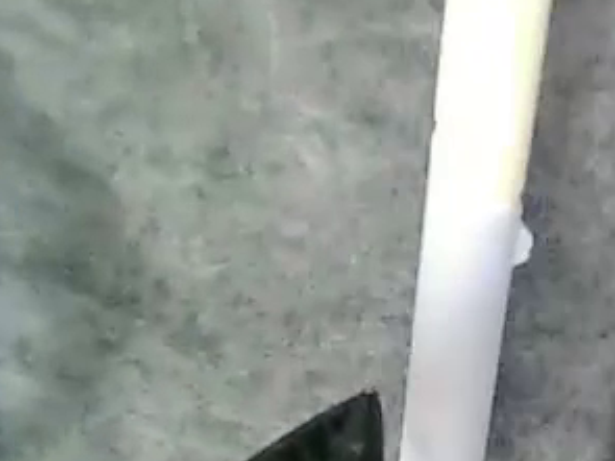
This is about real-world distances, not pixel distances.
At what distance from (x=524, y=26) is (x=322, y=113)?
33 mm

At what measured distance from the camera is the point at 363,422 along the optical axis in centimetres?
12.2

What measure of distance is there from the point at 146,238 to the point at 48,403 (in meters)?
0.03

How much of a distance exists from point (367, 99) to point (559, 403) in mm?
55

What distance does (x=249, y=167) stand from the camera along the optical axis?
13.7 centimetres

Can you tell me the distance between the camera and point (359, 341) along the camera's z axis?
141mm

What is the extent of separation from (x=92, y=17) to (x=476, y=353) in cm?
6.9

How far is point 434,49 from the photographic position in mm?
130

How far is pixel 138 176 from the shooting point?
0.14 meters

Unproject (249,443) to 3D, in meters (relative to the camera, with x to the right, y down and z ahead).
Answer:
(-0.009, 0.033, 0.147)

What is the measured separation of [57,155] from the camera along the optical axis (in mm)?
140

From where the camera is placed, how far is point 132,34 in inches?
5.29

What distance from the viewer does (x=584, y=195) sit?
13.3 cm

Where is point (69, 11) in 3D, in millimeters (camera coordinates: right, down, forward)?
(-31, -29, 135)
